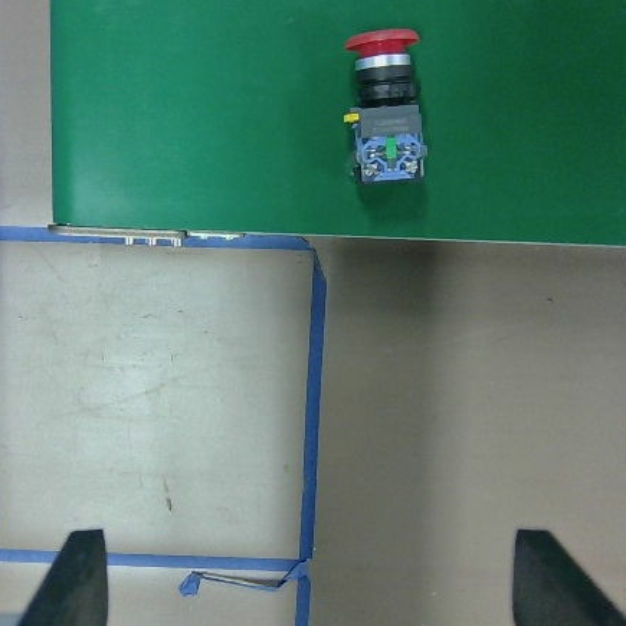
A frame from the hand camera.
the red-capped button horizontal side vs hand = right
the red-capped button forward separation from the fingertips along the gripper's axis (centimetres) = 21.8
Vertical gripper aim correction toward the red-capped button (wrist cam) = up
